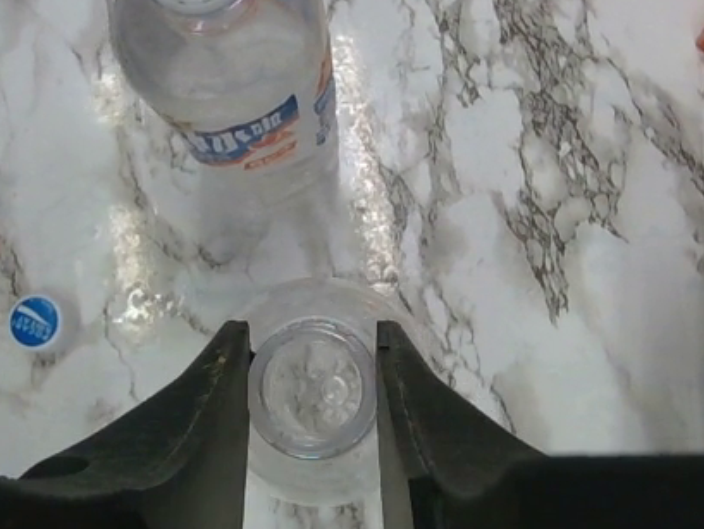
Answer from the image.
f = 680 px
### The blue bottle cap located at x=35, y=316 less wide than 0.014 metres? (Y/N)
N

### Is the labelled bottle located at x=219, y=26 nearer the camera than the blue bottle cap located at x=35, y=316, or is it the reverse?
The labelled bottle

